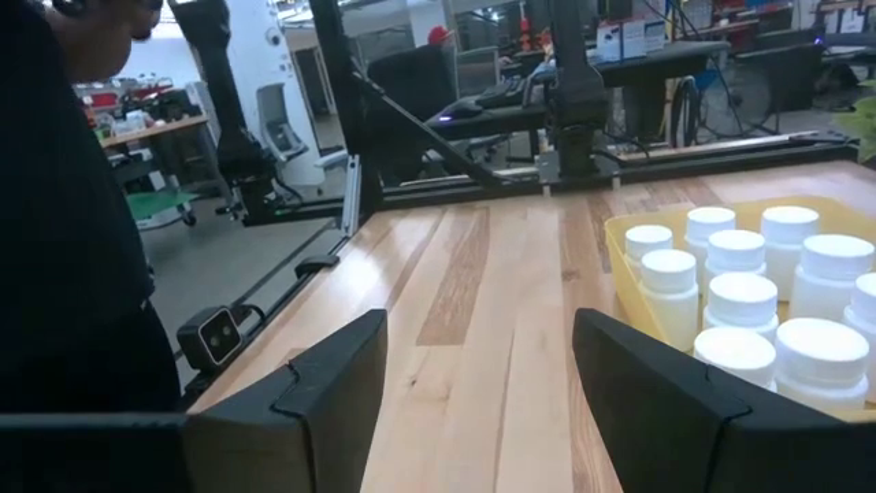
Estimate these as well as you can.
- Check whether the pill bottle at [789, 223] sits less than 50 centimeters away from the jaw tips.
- Yes
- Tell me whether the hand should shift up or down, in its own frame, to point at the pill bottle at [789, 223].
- The gripper should go down.
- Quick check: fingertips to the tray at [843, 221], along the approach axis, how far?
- 9.8 inches forward.
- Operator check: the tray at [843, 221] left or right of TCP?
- It's right for the tray at [843, 221].
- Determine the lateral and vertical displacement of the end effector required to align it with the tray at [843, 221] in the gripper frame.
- Go 12.5 inches right and 1.9 inches down.
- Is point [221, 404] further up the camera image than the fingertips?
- No.
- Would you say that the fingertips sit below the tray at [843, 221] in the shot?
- Yes.
